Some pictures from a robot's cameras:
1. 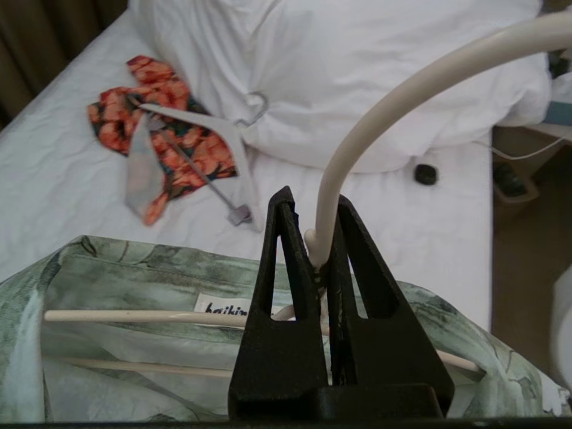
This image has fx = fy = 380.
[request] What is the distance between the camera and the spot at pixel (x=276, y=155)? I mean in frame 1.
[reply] around 91.9 centimetres
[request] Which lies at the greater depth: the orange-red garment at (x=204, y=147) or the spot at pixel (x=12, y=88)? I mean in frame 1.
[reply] the spot at pixel (x=12, y=88)
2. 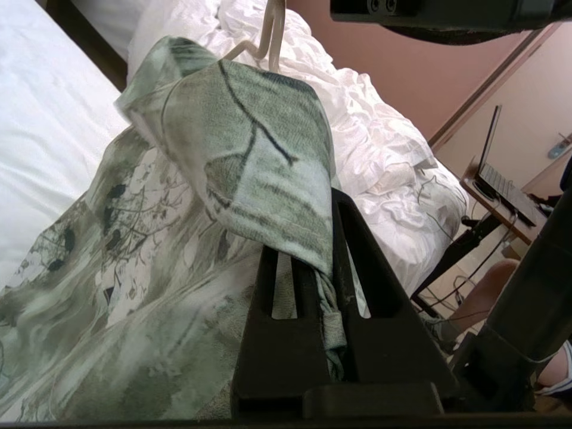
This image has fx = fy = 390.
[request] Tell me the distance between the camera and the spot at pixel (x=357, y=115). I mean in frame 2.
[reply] around 128.8 centimetres
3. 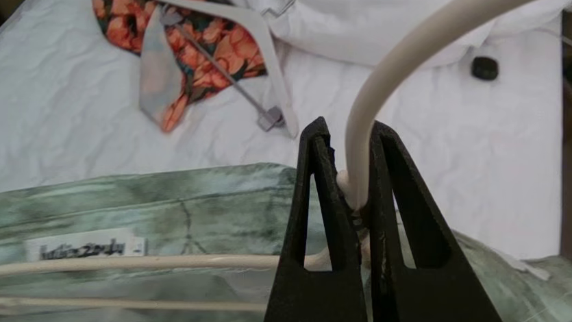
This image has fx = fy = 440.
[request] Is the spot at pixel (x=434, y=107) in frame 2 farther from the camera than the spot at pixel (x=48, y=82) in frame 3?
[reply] yes
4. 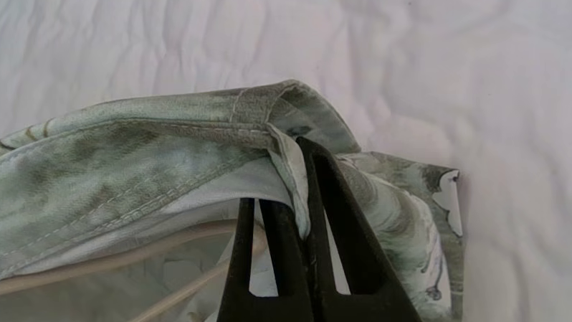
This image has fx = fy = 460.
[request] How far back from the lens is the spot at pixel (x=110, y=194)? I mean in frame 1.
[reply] around 85.1 centimetres
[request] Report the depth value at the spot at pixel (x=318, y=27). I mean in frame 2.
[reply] around 258.3 centimetres
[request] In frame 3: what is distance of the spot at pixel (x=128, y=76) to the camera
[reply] around 90.8 centimetres
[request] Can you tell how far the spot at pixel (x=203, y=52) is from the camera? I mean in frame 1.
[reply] around 92.2 centimetres
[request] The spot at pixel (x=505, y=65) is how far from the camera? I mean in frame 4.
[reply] around 29.9 centimetres
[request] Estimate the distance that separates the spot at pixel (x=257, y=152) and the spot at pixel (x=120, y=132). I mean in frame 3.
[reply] around 25.7 centimetres
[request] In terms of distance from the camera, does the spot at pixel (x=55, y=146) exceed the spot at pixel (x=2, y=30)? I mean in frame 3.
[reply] no
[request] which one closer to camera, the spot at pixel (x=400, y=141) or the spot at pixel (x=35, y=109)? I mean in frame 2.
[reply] the spot at pixel (x=35, y=109)
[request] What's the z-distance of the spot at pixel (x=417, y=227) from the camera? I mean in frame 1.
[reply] around 88.9 centimetres
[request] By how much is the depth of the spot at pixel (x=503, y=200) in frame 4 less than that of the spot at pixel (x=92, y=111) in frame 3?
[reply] 58.1 centimetres
